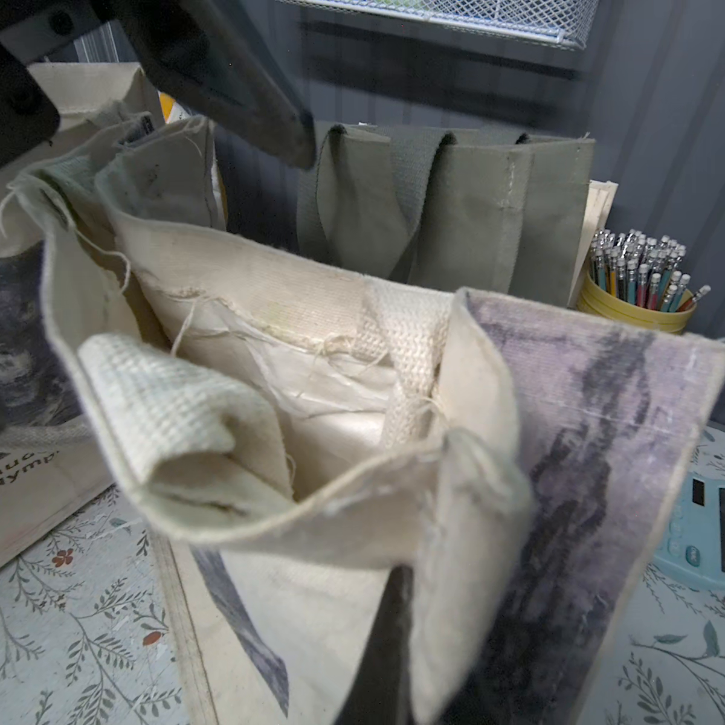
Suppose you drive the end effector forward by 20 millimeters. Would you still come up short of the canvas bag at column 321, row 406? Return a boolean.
True

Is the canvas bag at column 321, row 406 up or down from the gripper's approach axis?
Up.

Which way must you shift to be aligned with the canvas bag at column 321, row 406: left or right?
Left.

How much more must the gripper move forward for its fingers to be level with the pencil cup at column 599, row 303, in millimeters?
354 millimeters.

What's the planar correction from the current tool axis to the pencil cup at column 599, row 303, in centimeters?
Right 18.7 centimeters, then down 6.0 centimeters.

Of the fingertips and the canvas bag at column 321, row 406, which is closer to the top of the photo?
The canvas bag at column 321, row 406.

